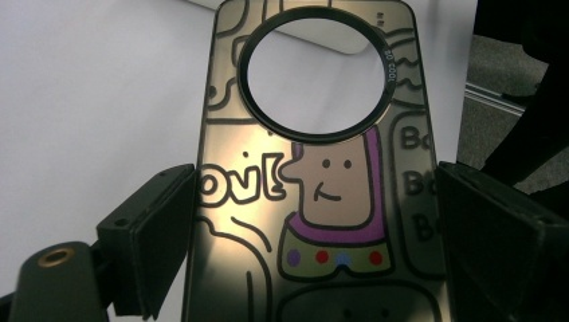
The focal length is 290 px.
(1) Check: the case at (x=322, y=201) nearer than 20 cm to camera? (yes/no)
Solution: Yes.
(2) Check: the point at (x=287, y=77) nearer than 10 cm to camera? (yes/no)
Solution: No.
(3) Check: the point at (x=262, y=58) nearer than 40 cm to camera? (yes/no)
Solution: Yes.
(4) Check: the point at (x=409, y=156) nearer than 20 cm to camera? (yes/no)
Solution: Yes.
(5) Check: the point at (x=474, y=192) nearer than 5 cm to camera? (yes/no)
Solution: No.
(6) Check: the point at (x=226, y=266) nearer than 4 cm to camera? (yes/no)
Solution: No.
